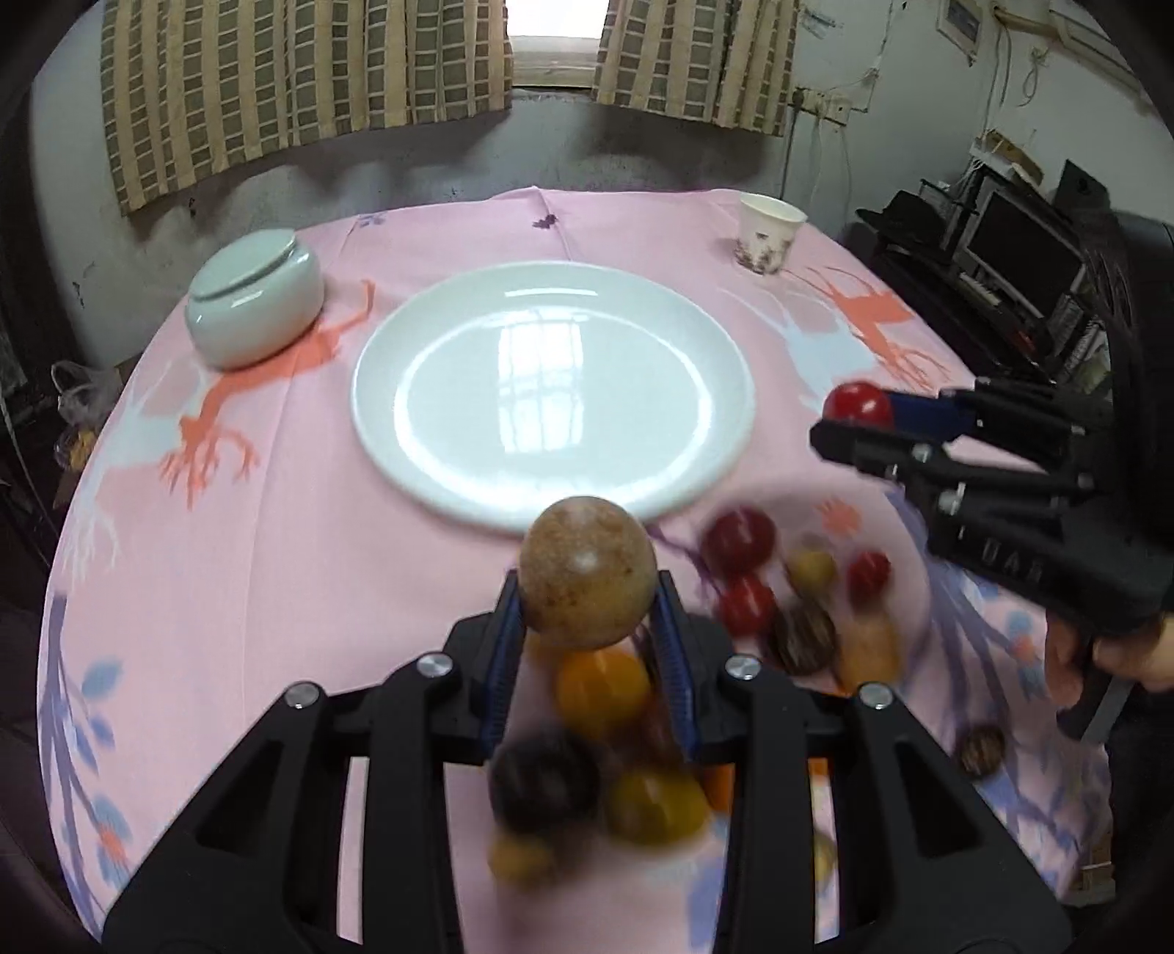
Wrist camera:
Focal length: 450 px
[request] Which way does the yellow-brown round fruit located at (x=585, y=561) slide in the picture if it's pulled toward the red cherry tomato located at (x=862, y=402), left or right?
[reply] right
[request] In standard pixel coordinates, does the red cherry tomato located at (x=862, y=402) have a larger x-coordinate than the yellow-brown round fruit located at (x=585, y=561)?
[reply] yes
